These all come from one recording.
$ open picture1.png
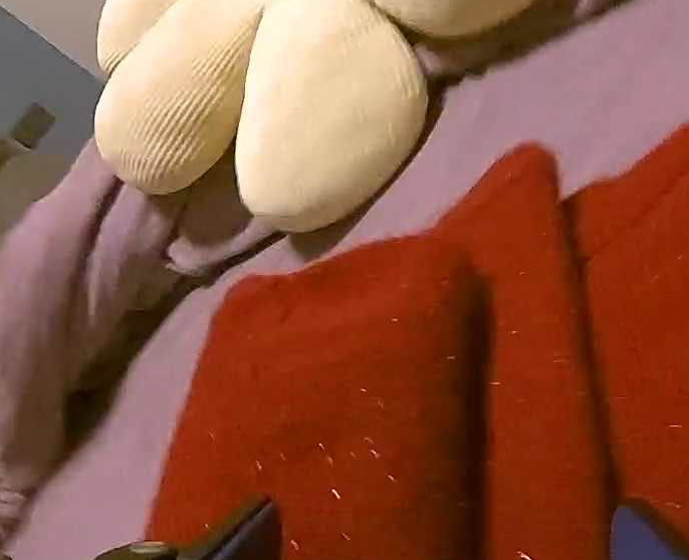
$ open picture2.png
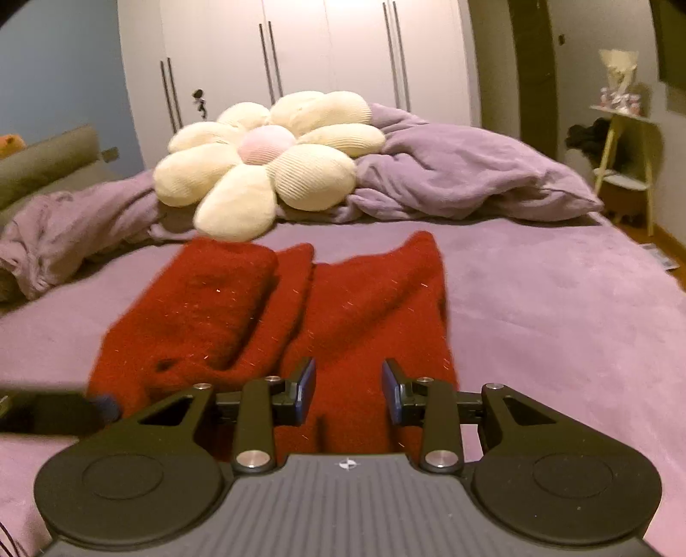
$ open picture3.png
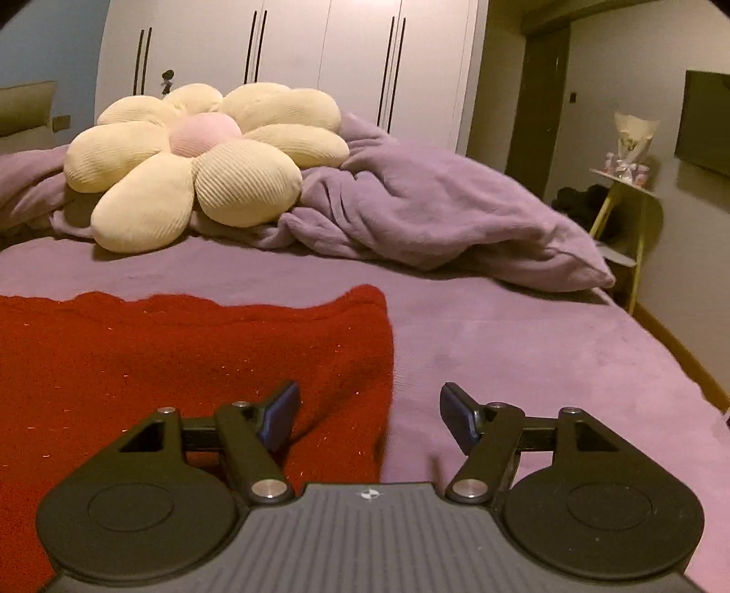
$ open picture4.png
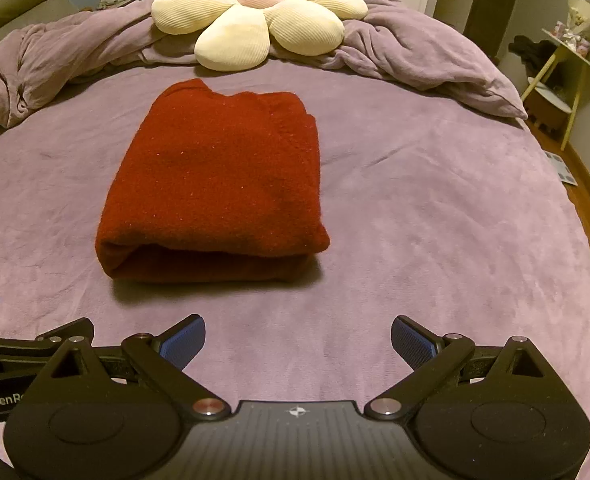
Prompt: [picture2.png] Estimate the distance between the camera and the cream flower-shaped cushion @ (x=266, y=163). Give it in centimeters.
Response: 62.9 centimeters

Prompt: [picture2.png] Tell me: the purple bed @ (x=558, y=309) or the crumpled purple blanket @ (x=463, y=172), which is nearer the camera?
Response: the purple bed

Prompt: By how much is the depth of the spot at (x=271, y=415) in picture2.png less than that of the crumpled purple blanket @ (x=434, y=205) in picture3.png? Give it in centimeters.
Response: 29.9 centimeters

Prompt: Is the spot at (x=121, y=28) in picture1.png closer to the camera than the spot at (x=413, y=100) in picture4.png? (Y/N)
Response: N

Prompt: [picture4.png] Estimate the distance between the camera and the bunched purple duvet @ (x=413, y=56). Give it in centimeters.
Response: 48.6 centimeters

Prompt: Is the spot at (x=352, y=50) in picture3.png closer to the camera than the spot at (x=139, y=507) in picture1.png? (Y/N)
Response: N

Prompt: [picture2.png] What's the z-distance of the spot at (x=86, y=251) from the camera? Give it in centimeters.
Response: 58.7 centimeters

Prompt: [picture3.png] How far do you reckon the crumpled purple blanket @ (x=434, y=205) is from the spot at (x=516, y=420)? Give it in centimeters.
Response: 32.8 centimeters

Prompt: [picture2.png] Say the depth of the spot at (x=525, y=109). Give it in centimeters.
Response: 275.4 centimeters

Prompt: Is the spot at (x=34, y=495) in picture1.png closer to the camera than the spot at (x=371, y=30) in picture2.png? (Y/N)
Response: Y

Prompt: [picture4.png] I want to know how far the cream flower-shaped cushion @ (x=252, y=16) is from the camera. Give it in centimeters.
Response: 52.6 centimeters

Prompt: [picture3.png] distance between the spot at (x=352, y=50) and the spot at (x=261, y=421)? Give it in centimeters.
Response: 203.0 centimeters

